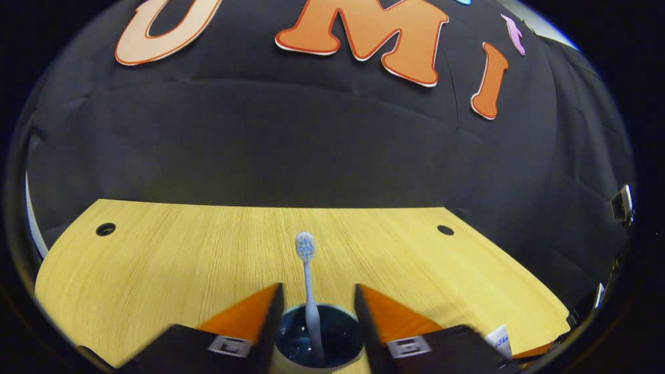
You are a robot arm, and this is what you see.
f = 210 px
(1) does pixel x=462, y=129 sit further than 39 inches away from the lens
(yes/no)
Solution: No
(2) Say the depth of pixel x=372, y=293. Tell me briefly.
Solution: Roughly 4.8 inches.
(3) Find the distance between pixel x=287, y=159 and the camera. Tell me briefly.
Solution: Close to 18.3 inches.
